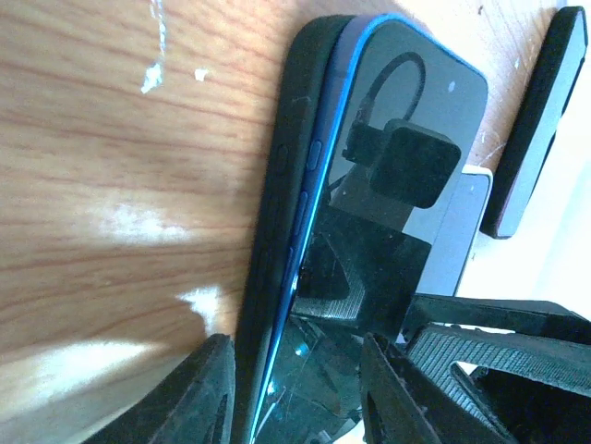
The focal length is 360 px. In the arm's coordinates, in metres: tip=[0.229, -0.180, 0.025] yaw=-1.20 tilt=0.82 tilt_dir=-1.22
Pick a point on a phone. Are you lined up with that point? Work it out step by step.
Phone: at (379, 185)
Going straight down, the gripper lands at: (278, 342)
Gap right in the picture ≈ 0.035 m
Gap up in the picture ≈ 0.037 m
Picture right, in the arm's axes = (cos(yaw), sin(yaw)) = (cos(-1.20), sin(-1.20)) = (0.362, -0.932)
Picture up, in the arm's axes = (-sin(yaw), cos(yaw)) = (0.932, 0.362)
Move = gap right * picture right + gap up * picture up = 0.035 * (0.362, -0.932) + 0.037 * (0.932, 0.362) = (0.047, -0.019) m
Goal = tip + move = (0.229, -0.180) + (0.047, -0.019) = (0.276, -0.199) m
Length of the move = sqrt(0.047^2 + (-0.019)^2) = 0.051 m
Lined up (within 0.02 m)? 0.051 >= 0.02, so no
